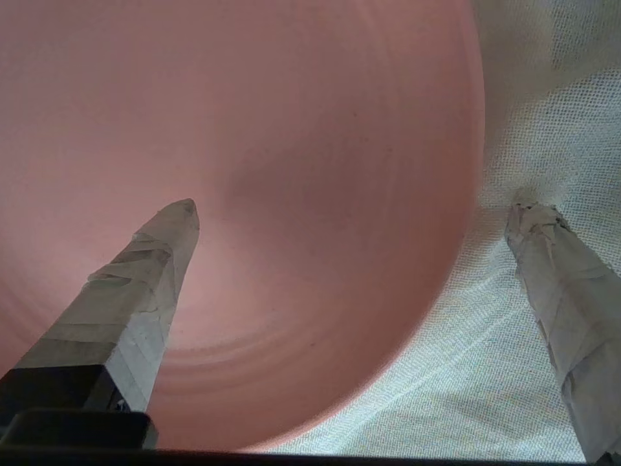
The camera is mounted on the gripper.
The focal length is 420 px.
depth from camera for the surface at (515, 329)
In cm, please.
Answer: 12.3
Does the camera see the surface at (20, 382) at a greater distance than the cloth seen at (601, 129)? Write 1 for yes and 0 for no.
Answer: 0
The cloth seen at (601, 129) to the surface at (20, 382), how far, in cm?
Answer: 13.9
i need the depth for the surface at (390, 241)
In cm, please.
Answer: 12.3
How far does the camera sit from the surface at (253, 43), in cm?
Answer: 12.7
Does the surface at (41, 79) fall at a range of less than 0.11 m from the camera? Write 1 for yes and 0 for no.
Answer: 0
